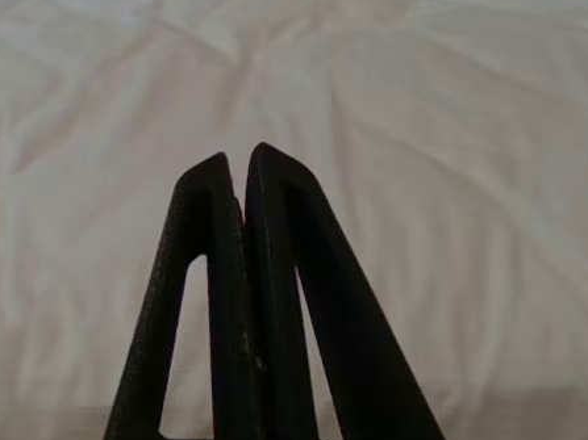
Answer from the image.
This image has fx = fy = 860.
Which is closer to the camera if you compare pixel x=119, y=54 and pixel x=103, y=225? -> pixel x=103, y=225
depth of pixel x=551, y=155
(Unit: cm) -> 55 cm
Which object lies further away from the lens, pixel x=446, y=142 or pixel x=23, y=296? -> pixel x=446, y=142
From where this photo was taken, how far away is pixel x=557, y=340? (Unit: cm) -> 47 cm
